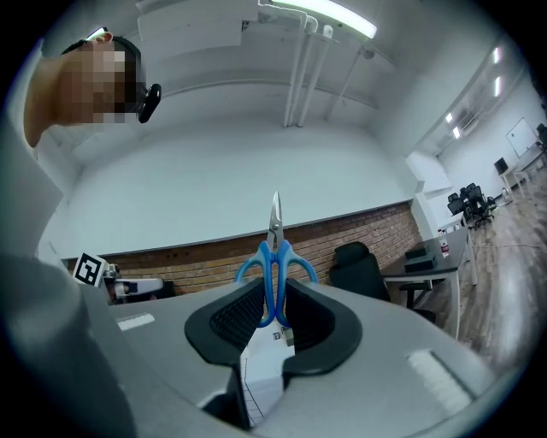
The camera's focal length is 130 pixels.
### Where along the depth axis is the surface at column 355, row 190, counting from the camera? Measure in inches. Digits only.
50

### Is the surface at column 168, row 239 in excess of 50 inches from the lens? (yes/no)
No

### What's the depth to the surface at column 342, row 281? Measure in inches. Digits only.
35

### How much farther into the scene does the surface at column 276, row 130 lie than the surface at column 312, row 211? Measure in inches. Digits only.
15

